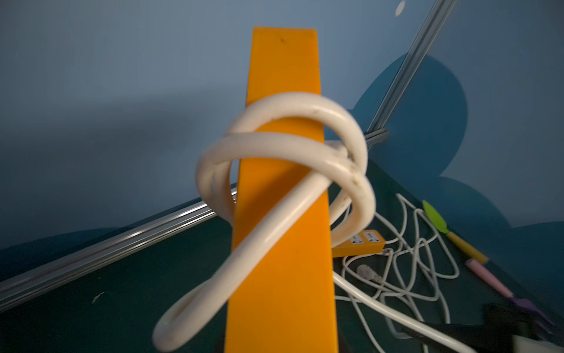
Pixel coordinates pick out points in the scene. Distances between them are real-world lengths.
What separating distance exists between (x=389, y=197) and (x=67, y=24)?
740mm

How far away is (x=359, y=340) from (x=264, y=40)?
48.3cm

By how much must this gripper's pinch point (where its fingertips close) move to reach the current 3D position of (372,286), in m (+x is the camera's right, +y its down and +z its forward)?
(0.217, 0.158, 0.360)

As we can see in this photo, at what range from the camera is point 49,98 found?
0.698 ft

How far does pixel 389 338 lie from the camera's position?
0.070 m

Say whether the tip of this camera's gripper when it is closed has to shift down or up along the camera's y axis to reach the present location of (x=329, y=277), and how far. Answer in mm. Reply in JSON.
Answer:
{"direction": "up", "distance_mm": 25}

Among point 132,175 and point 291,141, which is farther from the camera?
point 132,175

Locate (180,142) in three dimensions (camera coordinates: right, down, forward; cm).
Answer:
(-16.8, -7.7, 34.0)

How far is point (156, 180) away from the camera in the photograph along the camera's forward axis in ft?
1.185

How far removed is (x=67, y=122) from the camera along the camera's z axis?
235 mm

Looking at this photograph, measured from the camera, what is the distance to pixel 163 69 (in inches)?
10.05

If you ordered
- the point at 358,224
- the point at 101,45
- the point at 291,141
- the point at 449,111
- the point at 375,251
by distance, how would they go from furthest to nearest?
the point at 449,111 → the point at 375,251 → the point at 101,45 → the point at 358,224 → the point at 291,141

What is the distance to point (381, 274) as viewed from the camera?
0.478m

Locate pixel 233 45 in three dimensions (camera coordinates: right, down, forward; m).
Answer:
(-0.064, -0.195, 0.285)

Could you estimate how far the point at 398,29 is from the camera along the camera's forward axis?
1.512 feet

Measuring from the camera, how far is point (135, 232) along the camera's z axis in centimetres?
35.8

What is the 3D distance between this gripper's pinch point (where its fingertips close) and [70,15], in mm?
294

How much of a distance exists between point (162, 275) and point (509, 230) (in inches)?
33.58

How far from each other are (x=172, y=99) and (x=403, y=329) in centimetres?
41.7

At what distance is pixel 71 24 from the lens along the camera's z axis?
18.9cm

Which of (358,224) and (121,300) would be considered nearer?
(358,224)

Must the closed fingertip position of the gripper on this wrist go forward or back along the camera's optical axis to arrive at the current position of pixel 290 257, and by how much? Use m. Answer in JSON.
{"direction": "back", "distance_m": 0.032}

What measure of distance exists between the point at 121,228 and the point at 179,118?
240mm

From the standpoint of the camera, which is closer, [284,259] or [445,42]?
[284,259]

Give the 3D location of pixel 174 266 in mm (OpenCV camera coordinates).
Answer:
(-216, 148, 412)

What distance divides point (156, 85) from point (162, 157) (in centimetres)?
11.5

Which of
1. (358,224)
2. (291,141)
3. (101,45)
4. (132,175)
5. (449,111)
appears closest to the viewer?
(291,141)
